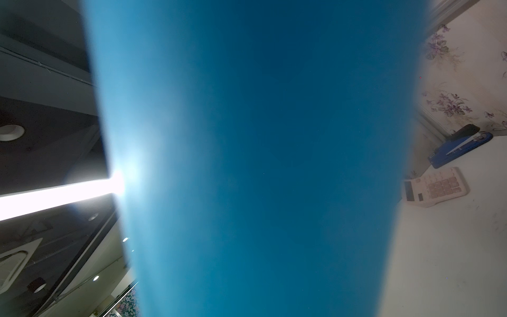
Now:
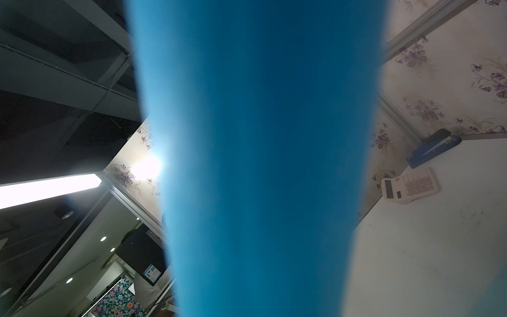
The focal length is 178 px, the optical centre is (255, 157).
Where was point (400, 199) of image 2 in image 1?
[422, 202]
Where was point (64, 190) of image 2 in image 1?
[85, 195]
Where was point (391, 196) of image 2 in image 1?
[412, 199]
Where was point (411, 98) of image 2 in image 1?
[431, 92]
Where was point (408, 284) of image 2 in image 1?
[433, 296]
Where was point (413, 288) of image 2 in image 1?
[439, 300]
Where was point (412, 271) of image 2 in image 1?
[437, 281]
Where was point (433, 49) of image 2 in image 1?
[455, 39]
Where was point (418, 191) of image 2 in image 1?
[442, 193]
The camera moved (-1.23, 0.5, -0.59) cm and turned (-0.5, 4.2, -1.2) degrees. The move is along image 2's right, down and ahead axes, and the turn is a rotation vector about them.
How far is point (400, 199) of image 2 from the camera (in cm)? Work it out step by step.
In image 1: (422, 202)
Lens distortion: small
Without the rotation = (422, 202) rotated by (0.5, -4.2, 1.2) degrees = (398, 201)
Shift in x = 398 - 400 = -2 px, too small to triangulate
Depth by eye ≈ 59.7 cm
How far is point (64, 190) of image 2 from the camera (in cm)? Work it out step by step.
In image 1: (85, 195)
Lens distortion: small
Without the rotation = (85, 195) rotated by (0.5, -4.2, 1.2) degrees = (58, 192)
Shift in x = 58 - 64 = -6 px, too small to triangulate
Depth by eye ≈ 56.2 cm
